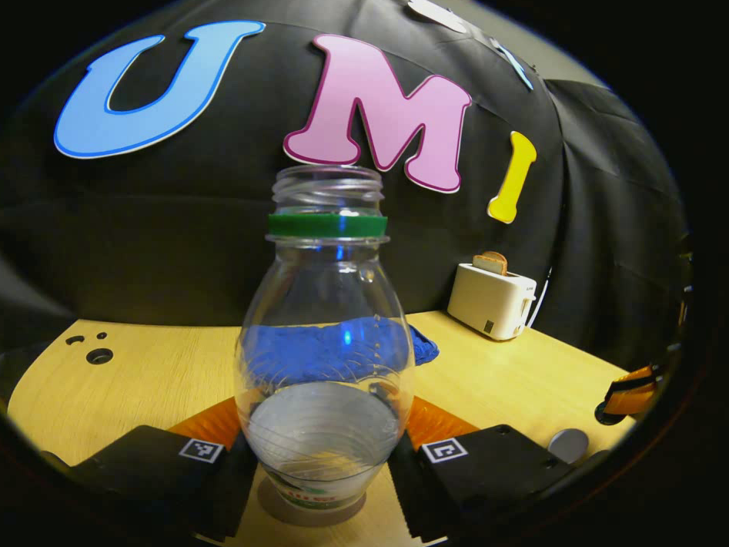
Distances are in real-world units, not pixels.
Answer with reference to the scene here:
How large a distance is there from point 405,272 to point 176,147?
1.618 ft

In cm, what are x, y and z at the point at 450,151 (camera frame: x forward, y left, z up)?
(41.1, -17.7, 26.6)

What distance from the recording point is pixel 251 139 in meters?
0.271

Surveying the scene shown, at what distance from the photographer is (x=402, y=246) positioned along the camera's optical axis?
489mm

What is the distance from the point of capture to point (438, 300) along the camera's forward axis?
61.5 centimetres

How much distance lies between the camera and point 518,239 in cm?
64.7

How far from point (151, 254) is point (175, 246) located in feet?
0.166

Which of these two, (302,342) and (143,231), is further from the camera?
(143,231)

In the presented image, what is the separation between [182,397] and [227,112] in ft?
1.436

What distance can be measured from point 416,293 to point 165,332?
1.780ft

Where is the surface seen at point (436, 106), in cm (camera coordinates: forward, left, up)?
(35.6, -15.2, 35.7)

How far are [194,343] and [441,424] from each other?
41.1 centimetres

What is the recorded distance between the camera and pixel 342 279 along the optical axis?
7.6 centimetres

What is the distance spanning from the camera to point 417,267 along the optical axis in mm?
534

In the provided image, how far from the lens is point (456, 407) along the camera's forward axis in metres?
0.295

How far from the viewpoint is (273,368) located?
70 mm

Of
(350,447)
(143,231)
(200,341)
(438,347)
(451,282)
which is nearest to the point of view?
(350,447)

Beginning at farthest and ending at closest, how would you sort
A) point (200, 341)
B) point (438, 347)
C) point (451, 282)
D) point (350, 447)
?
point (451, 282) → point (438, 347) → point (200, 341) → point (350, 447)

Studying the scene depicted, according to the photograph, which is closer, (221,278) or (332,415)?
(332,415)

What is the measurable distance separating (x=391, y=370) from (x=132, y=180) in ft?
1.373

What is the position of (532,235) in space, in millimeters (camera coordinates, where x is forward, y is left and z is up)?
(674, -562, 141)

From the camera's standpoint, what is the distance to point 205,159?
256 millimetres

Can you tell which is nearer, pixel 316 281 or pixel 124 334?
pixel 316 281
